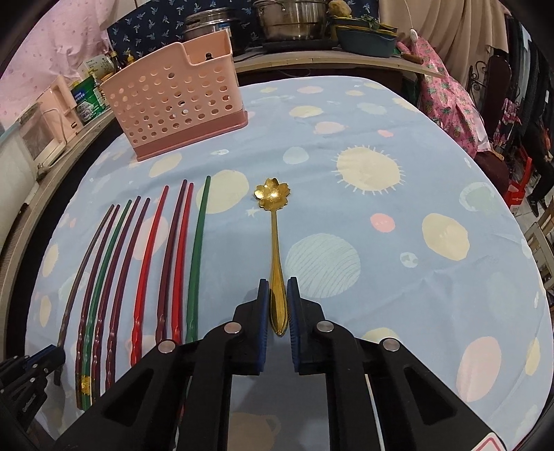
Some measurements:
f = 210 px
(1) What distance is there between the gold flower-bowl spoon seen at <276, 250> and the spot at pixel <240, 173>? Reply in plain English.
Solution: It's about 0.096 metres.
(2) Please tell me the depth of the spot at pixel <321, 162> as seen from the camera. Reply in plain English.
Solution: That's 0.195 metres.
(3) Let me know the depth of the gold flower-bowl spoon seen at <276, 250>. Reply in plain English.
Solution: The camera is 0.146 metres from the gold flower-bowl spoon seen at <276, 250>.
